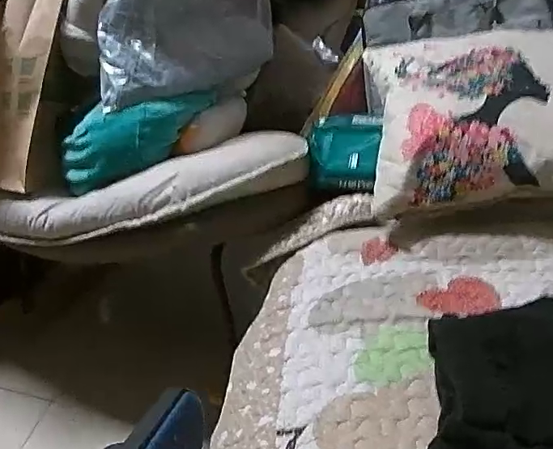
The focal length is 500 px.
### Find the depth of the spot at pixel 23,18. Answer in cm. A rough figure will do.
71 cm

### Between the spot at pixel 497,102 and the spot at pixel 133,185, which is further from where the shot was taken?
the spot at pixel 133,185

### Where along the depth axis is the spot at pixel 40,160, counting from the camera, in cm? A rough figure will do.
73 cm

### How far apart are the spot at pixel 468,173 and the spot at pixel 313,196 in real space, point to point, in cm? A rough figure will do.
23 cm

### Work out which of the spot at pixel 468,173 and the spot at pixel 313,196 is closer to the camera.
the spot at pixel 468,173

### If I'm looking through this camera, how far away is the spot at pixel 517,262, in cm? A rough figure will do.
55 cm

